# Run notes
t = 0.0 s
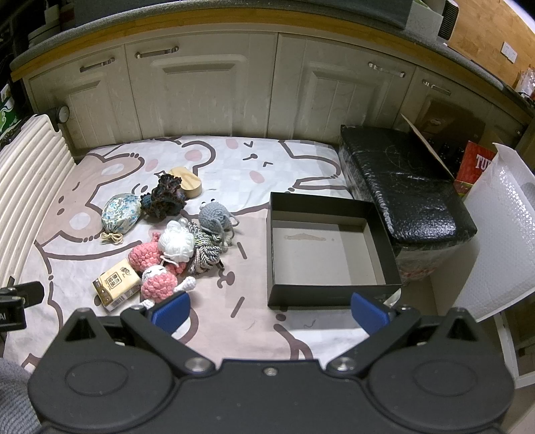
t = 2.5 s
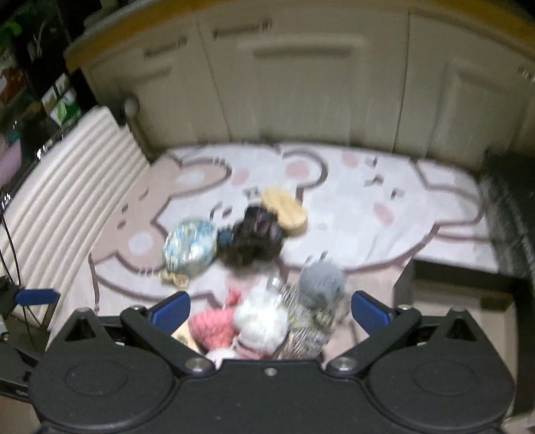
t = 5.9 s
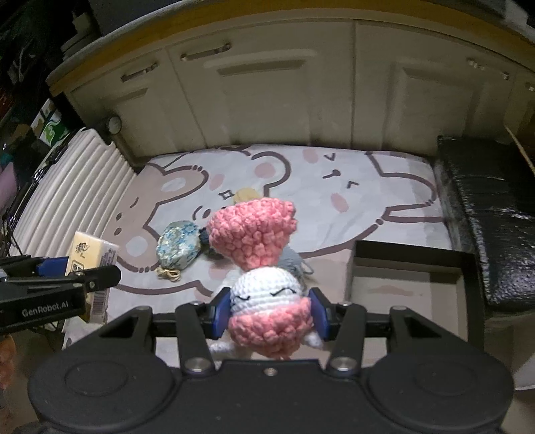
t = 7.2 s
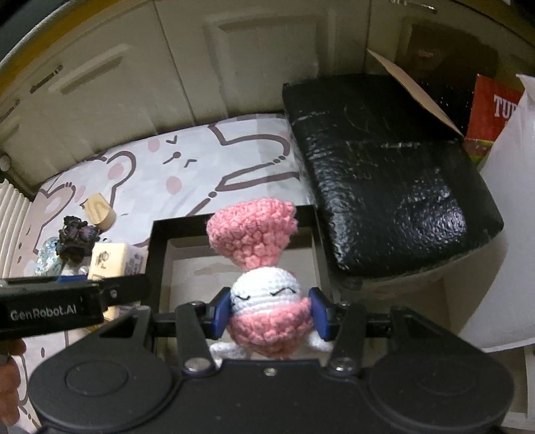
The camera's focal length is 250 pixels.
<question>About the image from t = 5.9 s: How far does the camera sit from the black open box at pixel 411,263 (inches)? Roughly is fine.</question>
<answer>13 inches</answer>
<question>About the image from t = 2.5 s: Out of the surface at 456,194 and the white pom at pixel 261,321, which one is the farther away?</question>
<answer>The surface at 456,194</answer>
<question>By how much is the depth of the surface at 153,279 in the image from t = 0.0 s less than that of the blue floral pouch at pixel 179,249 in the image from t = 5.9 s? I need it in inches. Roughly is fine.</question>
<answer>3 inches</answer>
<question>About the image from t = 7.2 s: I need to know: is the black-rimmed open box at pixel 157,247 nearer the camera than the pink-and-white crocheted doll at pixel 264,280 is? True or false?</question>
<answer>False</answer>
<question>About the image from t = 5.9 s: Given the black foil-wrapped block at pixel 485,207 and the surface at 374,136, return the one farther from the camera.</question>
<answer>The surface at 374,136</answer>
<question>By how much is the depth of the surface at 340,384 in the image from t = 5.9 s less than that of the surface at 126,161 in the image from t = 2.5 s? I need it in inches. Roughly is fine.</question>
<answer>18 inches</answer>
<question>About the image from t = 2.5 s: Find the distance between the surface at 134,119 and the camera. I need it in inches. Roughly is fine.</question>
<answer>20 inches</answer>
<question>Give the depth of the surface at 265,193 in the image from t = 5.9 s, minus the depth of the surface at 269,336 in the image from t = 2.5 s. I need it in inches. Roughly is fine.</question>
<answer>10 inches</answer>
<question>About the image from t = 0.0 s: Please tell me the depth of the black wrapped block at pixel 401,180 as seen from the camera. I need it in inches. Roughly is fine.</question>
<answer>18 inches</answer>
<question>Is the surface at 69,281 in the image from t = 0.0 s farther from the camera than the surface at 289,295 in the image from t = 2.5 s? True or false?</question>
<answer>True</answer>
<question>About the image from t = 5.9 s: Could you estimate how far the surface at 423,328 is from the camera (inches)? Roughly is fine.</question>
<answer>3 inches</answer>
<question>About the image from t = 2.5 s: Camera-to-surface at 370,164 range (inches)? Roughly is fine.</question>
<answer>17 inches</answer>
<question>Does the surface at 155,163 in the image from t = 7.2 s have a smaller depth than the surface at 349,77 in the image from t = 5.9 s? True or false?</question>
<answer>False</answer>
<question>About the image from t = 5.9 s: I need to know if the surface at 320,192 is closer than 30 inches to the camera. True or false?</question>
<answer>True</answer>
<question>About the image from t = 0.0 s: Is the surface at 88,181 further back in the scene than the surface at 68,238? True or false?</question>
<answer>True</answer>
